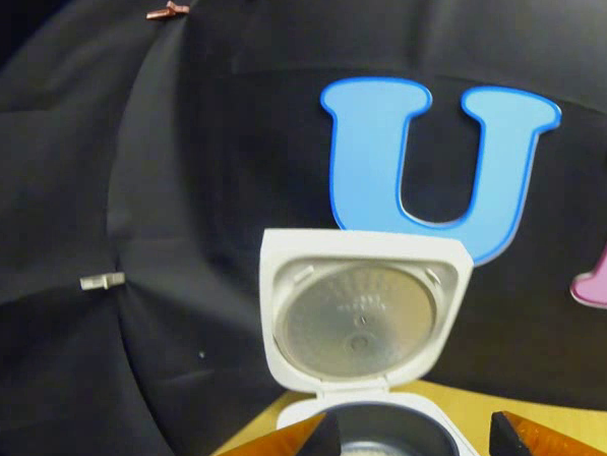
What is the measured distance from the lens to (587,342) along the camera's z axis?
1.155 ft

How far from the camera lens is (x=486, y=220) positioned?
1.298 ft

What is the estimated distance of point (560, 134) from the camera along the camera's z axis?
12.27 inches

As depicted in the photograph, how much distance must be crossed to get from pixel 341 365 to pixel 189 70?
2.329ft

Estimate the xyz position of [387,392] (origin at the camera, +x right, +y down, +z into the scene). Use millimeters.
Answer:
(108, 269, 404)

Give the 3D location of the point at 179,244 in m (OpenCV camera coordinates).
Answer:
(-0.282, 0.031, 0.697)

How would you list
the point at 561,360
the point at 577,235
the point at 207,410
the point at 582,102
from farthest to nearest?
1. the point at 207,410
2. the point at 561,360
3. the point at 577,235
4. the point at 582,102

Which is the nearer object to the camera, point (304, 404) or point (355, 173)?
point (304, 404)

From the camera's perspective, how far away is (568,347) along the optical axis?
0.374 metres

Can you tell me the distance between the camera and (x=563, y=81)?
0.955 ft

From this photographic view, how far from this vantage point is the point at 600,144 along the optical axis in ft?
0.926

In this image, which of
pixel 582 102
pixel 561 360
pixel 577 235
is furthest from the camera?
pixel 561 360

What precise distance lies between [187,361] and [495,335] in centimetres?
69.2

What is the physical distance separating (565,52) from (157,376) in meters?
1.045

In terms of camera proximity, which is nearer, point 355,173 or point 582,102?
point 582,102

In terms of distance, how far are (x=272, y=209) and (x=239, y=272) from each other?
0.190 meters

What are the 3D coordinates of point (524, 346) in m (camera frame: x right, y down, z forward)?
(0.365, 0.227, 0.423)

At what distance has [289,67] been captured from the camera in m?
0.501

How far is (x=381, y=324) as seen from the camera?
14.74 inches

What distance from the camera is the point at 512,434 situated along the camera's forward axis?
8.5cm

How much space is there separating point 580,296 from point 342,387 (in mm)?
395

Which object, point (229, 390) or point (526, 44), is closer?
point (526, 44)

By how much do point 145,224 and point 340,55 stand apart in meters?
0.525
